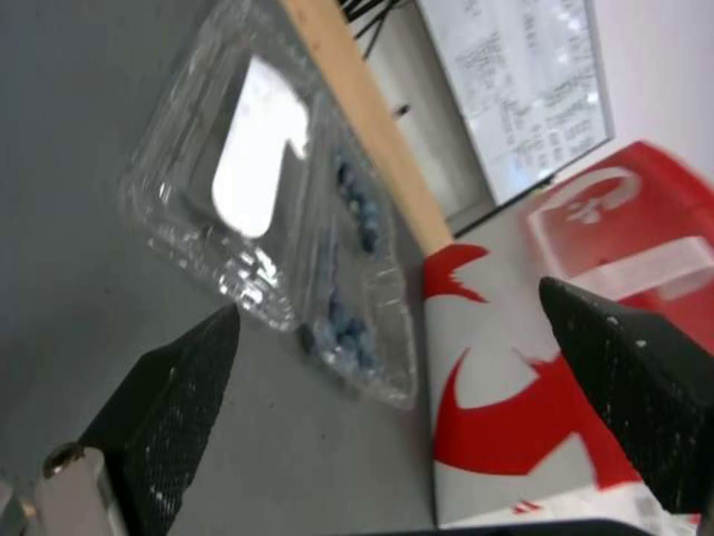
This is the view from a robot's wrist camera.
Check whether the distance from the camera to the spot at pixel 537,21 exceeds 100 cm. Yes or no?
yes
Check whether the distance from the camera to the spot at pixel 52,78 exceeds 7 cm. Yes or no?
yes
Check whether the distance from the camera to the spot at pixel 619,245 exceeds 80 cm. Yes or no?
no
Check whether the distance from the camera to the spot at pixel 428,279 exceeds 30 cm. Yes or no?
yes
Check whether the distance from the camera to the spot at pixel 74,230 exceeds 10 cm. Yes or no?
yes
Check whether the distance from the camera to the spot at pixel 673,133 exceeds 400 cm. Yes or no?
no
